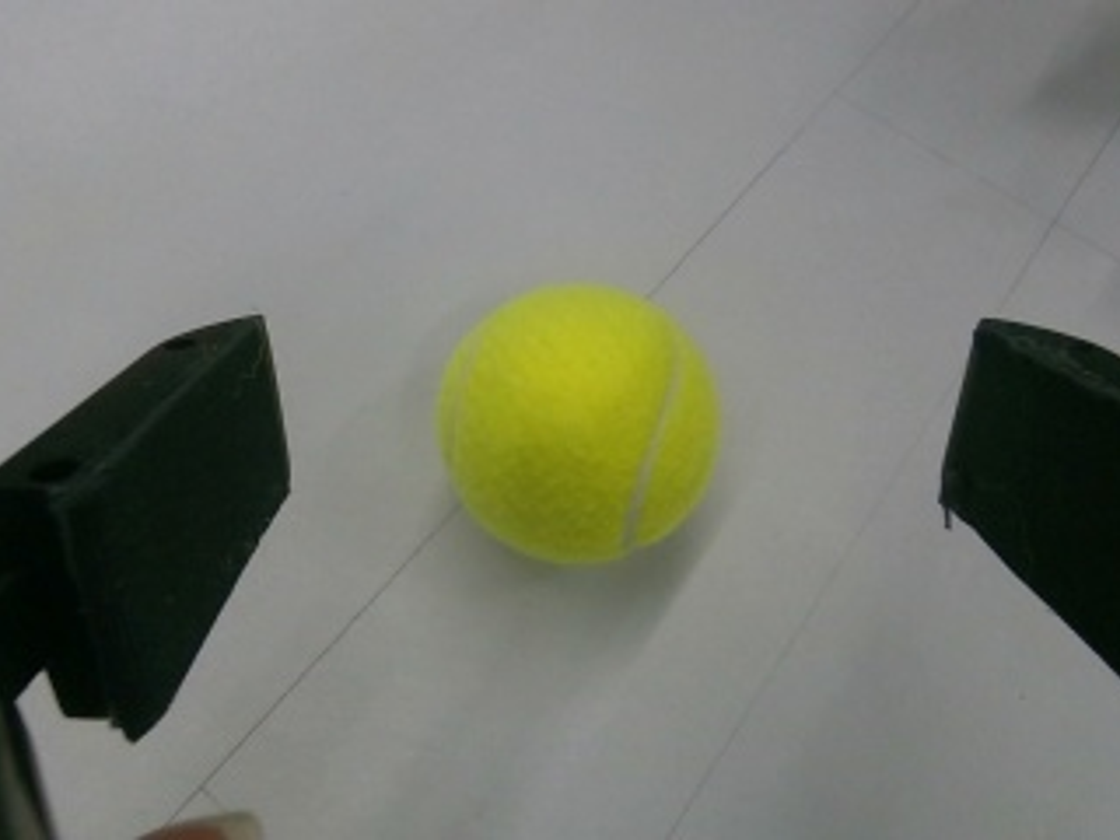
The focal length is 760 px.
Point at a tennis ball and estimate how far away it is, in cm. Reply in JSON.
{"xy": [579, 393], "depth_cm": 15.4}
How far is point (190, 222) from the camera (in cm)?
23.9
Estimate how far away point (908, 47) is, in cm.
30.9
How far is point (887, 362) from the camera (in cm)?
24.0
